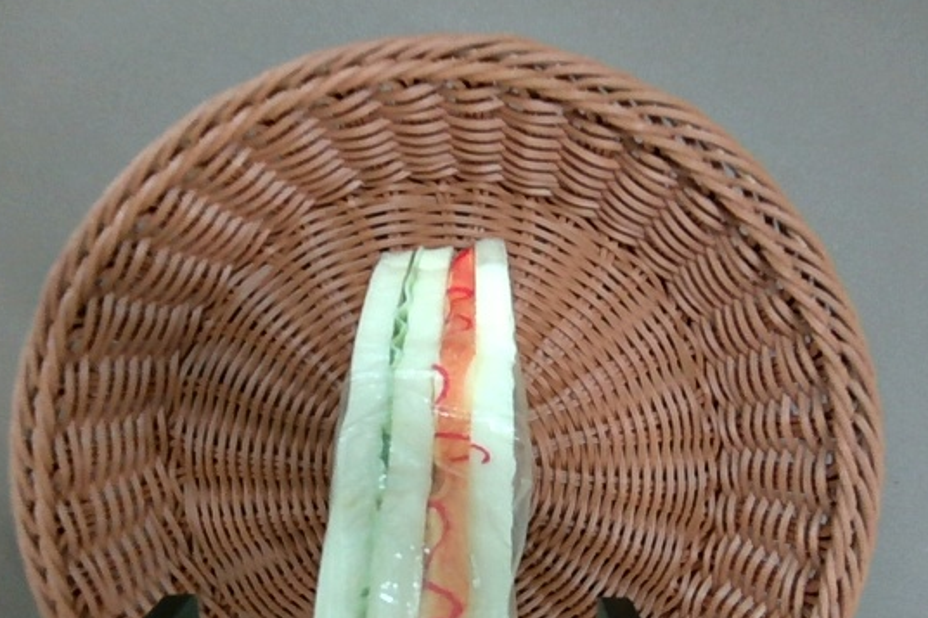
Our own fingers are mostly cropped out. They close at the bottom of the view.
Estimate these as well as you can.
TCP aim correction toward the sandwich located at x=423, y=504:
0.4 cm right; 2.0 cm up.
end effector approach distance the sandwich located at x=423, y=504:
1.6 cm.
